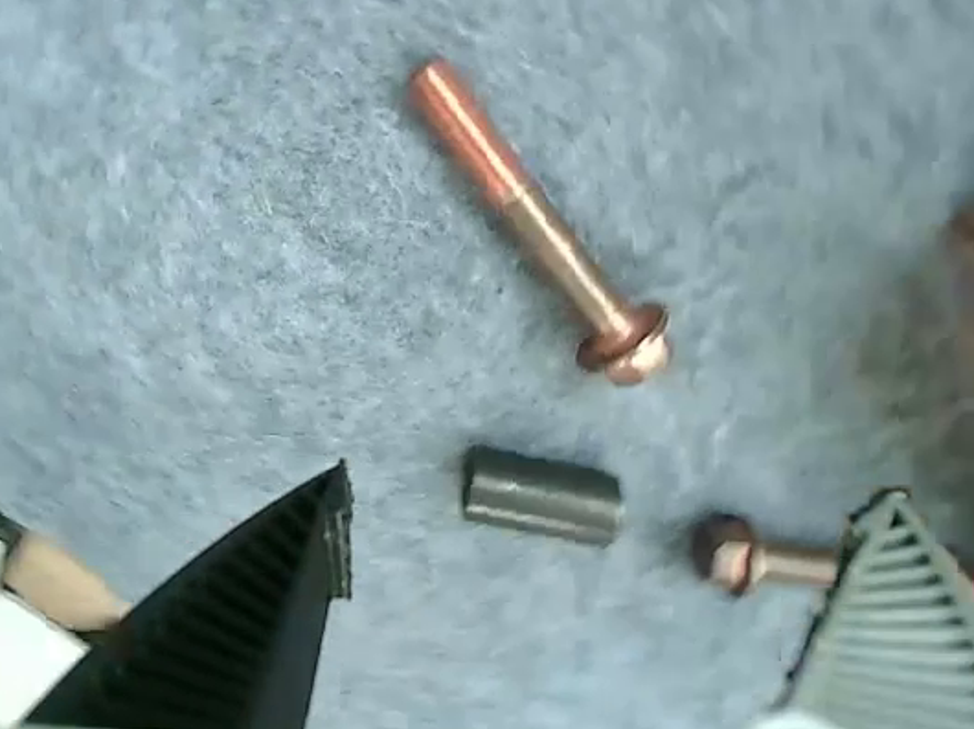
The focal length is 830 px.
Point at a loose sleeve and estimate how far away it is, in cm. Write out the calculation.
Pixel: (543, 493)
Endpoints: (533, 531), (547, 459)
Apparent size = √((547 − 533)² + (531 − 459)²) = 73 px
Physical size ≈ 1.7 cm
Depth = focal length × physical size ÷ apparent size = 830 × 1.7 ÷ 73 = 19.3 cm
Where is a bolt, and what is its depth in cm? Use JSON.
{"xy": [756, 559], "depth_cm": 18.9}
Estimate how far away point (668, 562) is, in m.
0.205
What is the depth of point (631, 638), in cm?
21.8
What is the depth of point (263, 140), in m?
0.167
